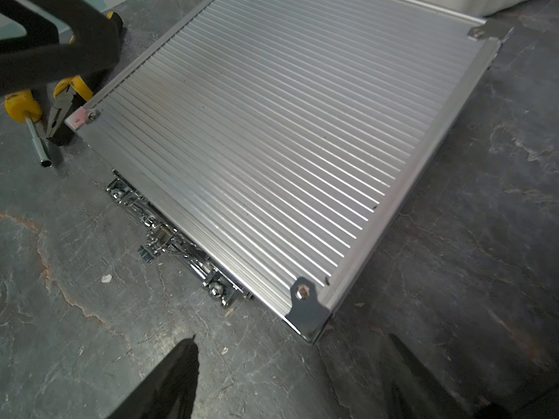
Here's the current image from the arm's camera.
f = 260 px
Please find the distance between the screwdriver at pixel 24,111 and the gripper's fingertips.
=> 34.5 cm
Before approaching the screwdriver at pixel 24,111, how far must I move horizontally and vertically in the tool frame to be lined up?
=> left by 26.8 cm, then up by 5.9 cm
